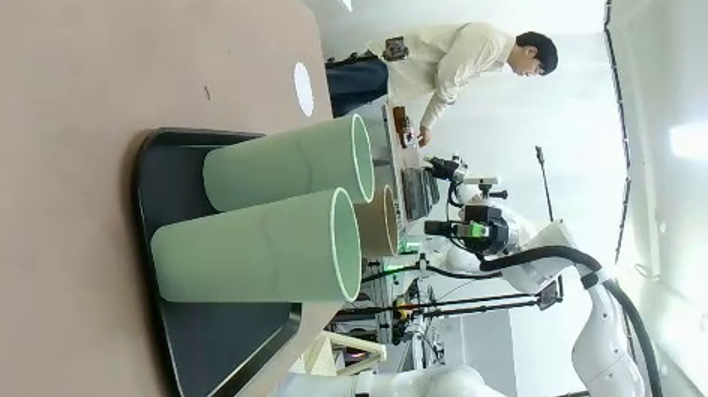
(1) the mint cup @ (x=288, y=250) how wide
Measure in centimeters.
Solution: 7.1
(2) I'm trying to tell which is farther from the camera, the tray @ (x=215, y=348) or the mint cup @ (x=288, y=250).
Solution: tray
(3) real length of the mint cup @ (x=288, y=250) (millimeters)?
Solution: 163
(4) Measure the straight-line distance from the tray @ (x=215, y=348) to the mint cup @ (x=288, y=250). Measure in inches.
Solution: 8.0
